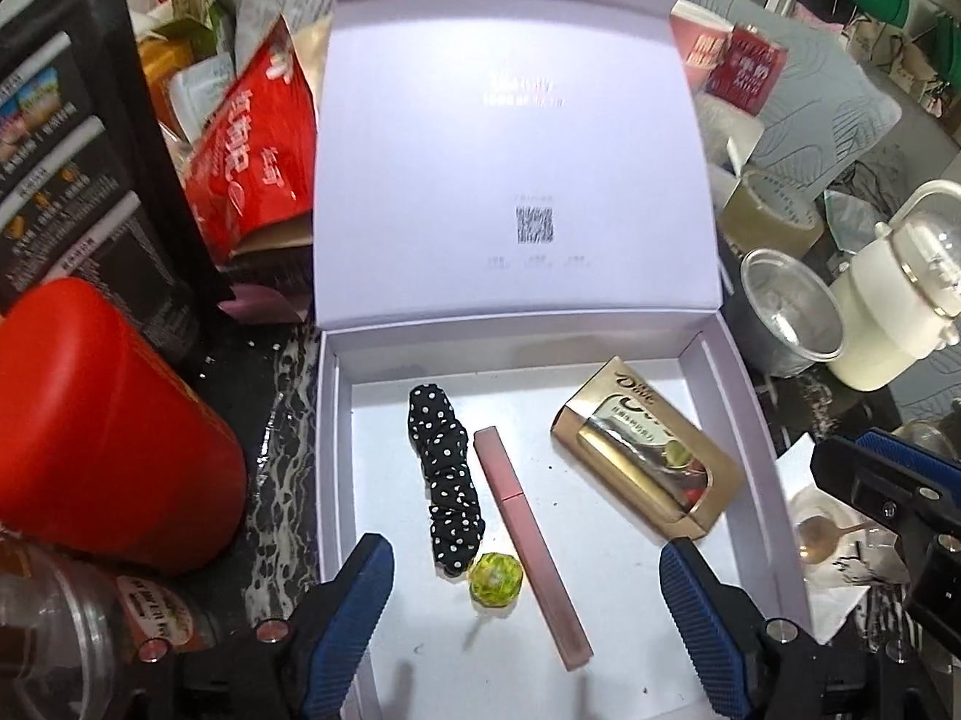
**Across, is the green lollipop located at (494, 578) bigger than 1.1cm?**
yes

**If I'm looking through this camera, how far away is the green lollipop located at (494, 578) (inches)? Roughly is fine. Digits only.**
8

